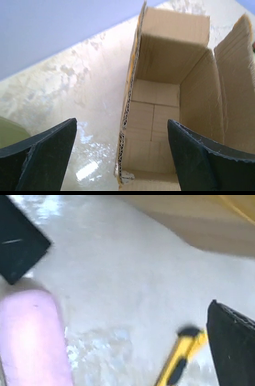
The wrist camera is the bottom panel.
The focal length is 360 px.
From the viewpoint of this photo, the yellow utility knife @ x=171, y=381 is 434 mm away.
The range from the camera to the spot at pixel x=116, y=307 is 394 mm.
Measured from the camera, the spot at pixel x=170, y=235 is 406 mm away.
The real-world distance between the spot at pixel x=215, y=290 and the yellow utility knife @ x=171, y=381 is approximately 122 mm.
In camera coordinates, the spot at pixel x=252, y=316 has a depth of 484 mm.
